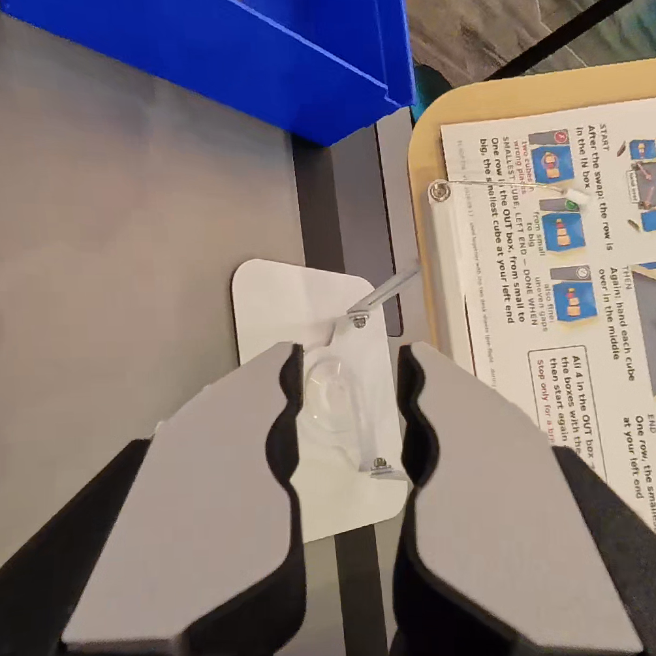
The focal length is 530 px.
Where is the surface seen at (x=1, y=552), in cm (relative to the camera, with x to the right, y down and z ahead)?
(-17.5, 12.2, 27.6)

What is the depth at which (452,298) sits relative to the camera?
293mm

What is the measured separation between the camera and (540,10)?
3093 millimetres

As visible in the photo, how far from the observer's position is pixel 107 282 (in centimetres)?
35.6

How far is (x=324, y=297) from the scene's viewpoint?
0.474m

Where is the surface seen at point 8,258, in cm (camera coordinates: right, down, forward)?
(-18.5, -3.7, 32.3)

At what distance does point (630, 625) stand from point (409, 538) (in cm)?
2.9

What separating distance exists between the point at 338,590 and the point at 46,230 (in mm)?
333

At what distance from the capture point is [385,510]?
1.493ft

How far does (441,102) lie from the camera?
345 mm

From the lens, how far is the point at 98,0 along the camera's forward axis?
0.351 m

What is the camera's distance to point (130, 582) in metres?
0.066

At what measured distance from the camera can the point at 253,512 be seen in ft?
0.252

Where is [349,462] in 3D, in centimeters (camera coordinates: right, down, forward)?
(1.9, 11.9, 44.3)
